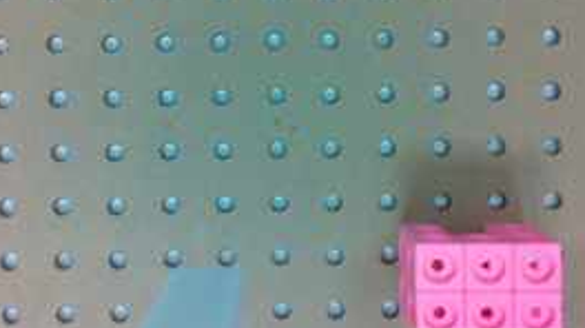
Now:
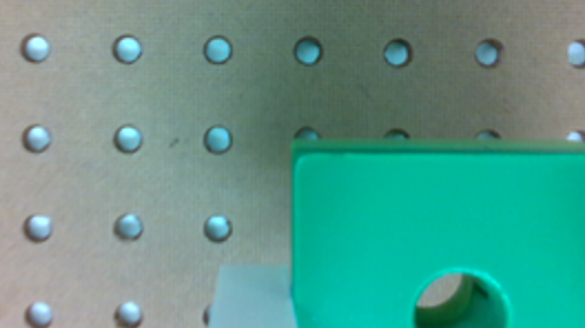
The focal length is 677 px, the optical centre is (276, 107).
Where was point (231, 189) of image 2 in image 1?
out of view
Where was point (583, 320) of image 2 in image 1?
out of view
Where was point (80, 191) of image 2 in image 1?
out of view
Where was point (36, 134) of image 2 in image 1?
out of view
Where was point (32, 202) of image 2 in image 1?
out of view
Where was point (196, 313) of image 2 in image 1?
out of view
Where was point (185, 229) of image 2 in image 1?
out of view
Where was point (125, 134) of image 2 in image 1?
out of view
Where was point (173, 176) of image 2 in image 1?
out of view
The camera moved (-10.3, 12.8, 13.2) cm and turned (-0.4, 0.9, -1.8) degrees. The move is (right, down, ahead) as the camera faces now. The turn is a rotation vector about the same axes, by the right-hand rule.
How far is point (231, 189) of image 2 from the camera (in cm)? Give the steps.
Match in image 1: out of view, so can't triangulate
Depth ≈ 18.6 cm
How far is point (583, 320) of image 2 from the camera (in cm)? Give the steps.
Match in image 1: out of view, so can't triangulate
Depth ≈ 11.6 cm
